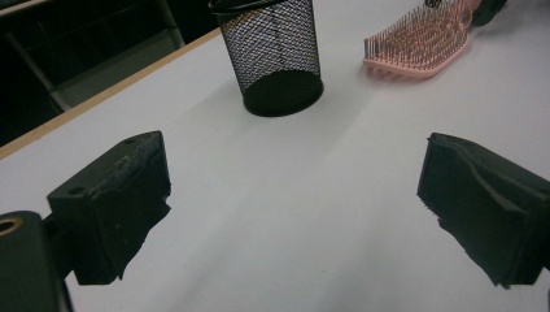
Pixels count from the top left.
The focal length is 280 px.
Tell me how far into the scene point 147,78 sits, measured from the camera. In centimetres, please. Somewhere near 42.4 cm.
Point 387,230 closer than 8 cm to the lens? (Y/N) N
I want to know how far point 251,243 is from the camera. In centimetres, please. Close to 16.9 cm.
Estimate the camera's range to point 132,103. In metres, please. Somewhere near 0.366 m.
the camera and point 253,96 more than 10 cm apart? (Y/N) Y
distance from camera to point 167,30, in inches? Roughly 67.9 in from the viewpoint.
